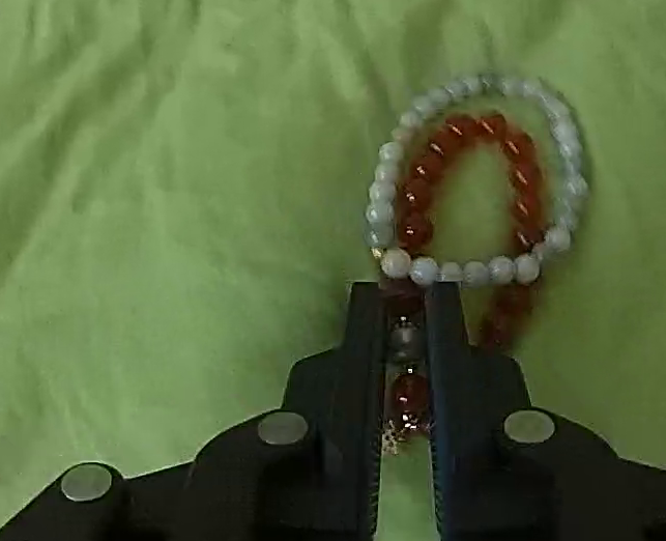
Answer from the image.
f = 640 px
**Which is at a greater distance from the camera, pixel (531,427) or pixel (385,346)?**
pixel (385,346)

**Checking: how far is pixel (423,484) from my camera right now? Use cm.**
11.9

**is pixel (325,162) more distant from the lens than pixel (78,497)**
Yep

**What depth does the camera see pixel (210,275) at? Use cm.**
13.1

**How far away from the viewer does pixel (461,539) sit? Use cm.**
7.4

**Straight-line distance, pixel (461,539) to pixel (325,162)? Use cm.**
9.0

